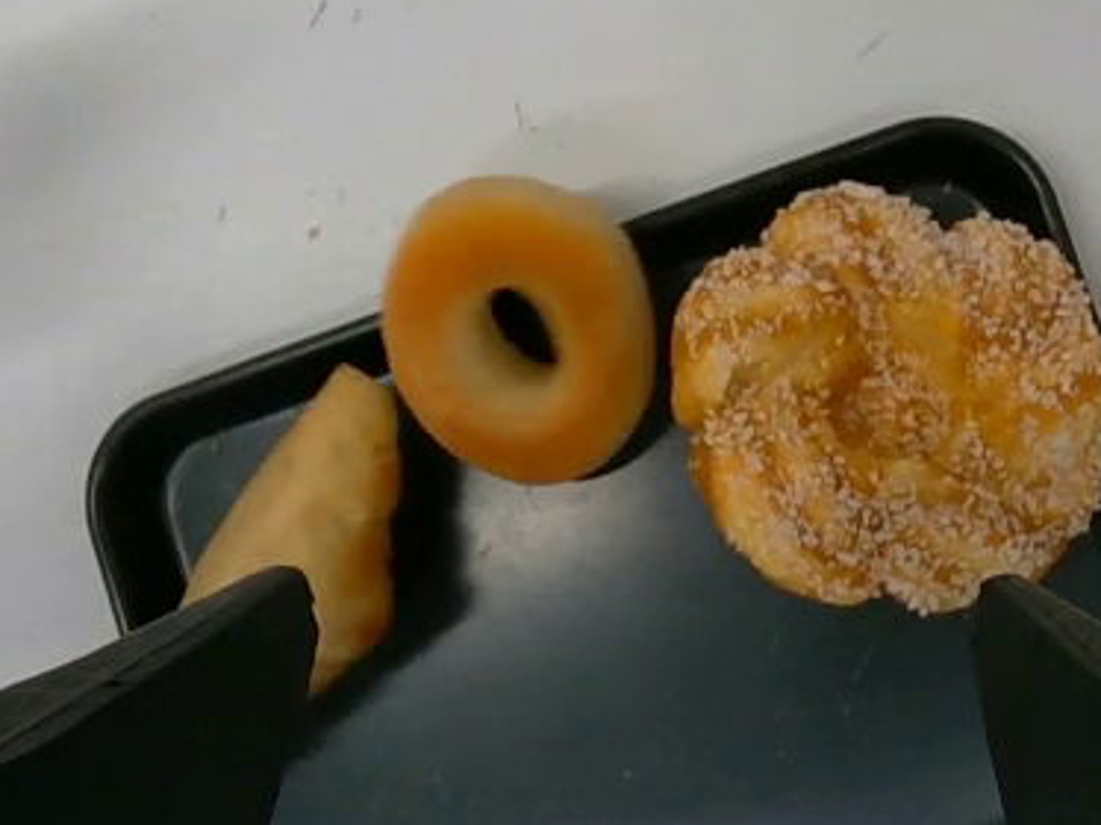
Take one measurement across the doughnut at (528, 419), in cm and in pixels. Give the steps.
Actual size ≈ 9.2 cm
Edges: (519, 178), (519, 481)
Size in the image = 481 - 178 = 303 px
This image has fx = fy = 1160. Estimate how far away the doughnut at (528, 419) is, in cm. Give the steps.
Distance from the camera = focal length * actual size / size in the image = 1160 * 9.2 / 303 = 35.2 cm
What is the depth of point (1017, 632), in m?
0.13
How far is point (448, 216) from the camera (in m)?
0.33
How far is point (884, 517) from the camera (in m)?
0.30
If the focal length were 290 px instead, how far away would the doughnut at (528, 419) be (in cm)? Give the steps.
Distance from the camera = focal length * actual size / size in the image = 290 * 9.2 / 303 = 8.8 cm
